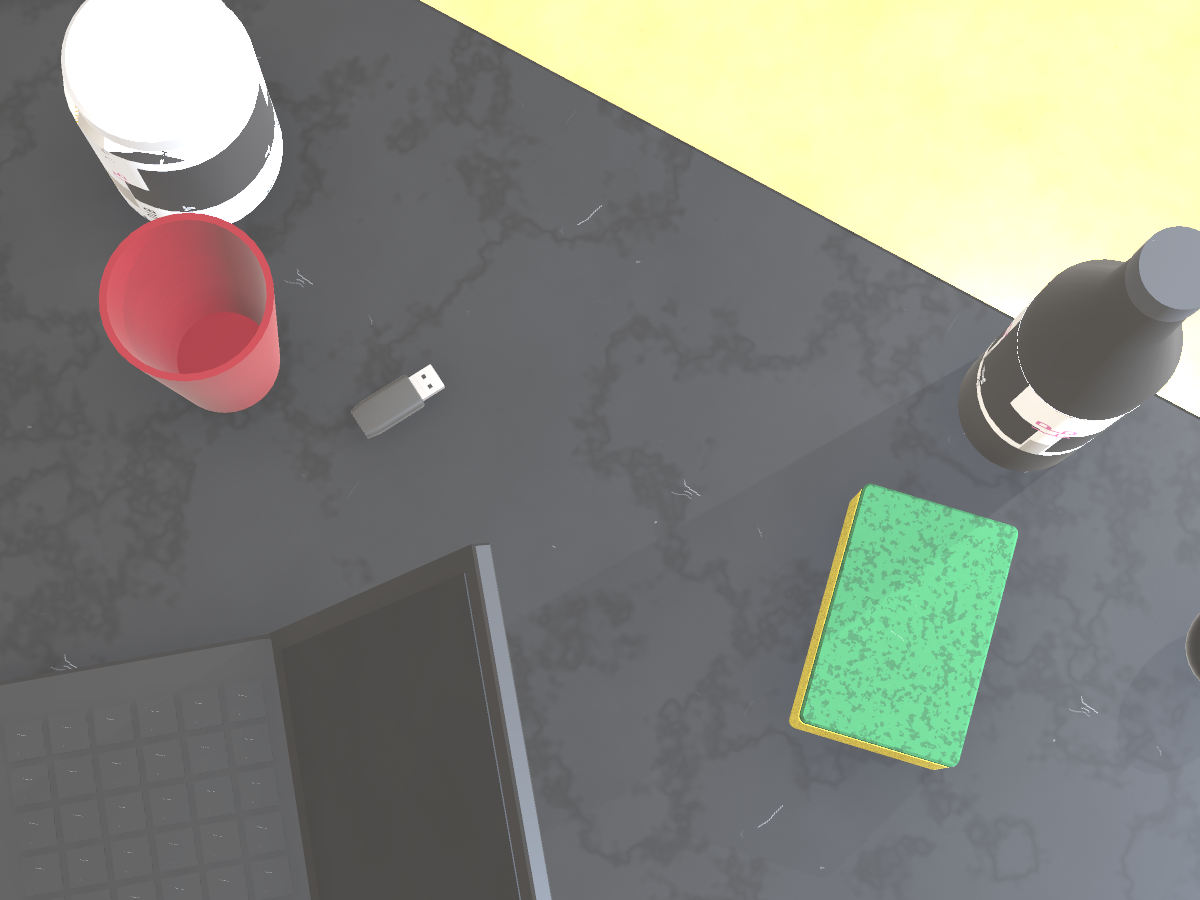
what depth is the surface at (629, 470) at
I'd estimate 926 millimeters.
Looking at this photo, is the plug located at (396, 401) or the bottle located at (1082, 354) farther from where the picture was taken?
The plug, by depth.
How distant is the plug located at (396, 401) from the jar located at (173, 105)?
Around 170 millimeters, point to point.
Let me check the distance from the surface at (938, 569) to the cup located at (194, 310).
Straight line: 347 millimeters.
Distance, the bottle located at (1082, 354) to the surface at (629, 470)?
Looks like 230 millimeters.
